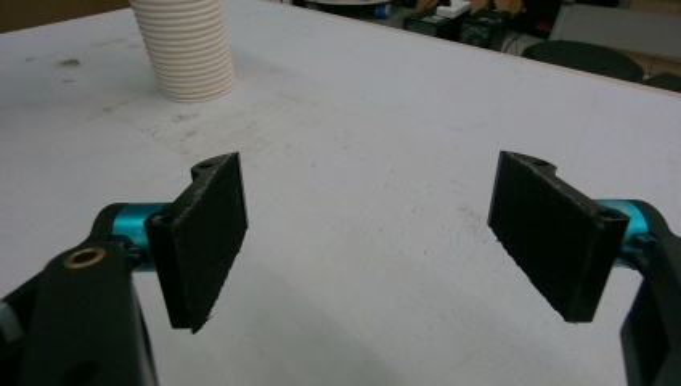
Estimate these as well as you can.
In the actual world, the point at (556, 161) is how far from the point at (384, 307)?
That's roughly 7.3 inches.
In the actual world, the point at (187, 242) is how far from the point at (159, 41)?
That's roughly 11.1 inches.
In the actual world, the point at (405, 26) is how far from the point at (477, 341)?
That's roughly 64.9 inches.
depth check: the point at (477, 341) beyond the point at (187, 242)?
yes
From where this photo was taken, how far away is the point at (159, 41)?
The camera is 11.5 inches from the point at (159, 41).
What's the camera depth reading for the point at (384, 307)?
I'd estimate 6.6 inches.
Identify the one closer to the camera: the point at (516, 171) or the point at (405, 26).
The point at (516, 171) is nearer.
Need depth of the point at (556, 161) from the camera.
The point at (556, 161) sits about 10.2 inches away.
